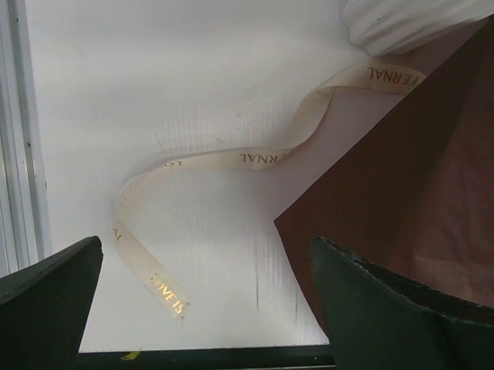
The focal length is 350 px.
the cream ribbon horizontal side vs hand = right
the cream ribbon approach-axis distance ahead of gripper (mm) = 212
